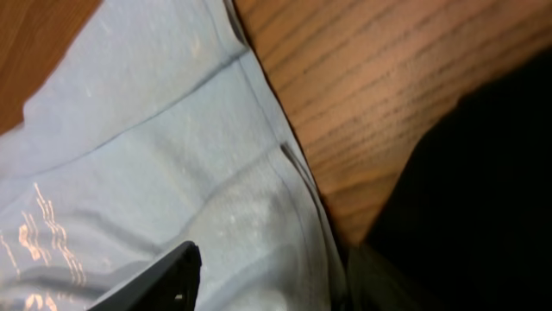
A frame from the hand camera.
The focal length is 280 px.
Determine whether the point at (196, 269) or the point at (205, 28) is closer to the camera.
the point at (196, 269)

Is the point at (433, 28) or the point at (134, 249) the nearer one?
the point at (433, 28)

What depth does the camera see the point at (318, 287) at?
13.9 cm

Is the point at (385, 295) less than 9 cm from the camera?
yes

